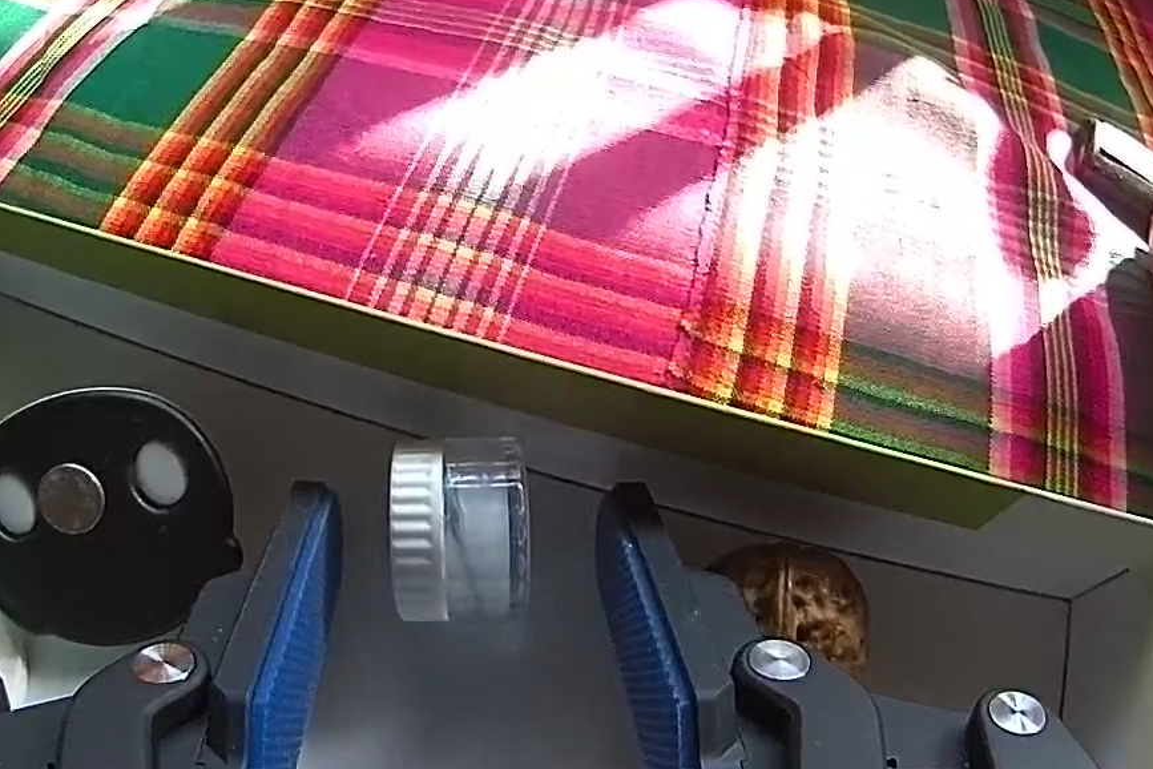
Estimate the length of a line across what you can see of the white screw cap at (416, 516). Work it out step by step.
Real size ≈ 2.5 cm
Edge pixels: (414, 442), (419, 620)
Apparent size = sqrt((419 - 414)^2 + (620 - 442)^2) = 178 px
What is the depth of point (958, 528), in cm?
10.7
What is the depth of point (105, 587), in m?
0.113
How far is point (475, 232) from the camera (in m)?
0.168
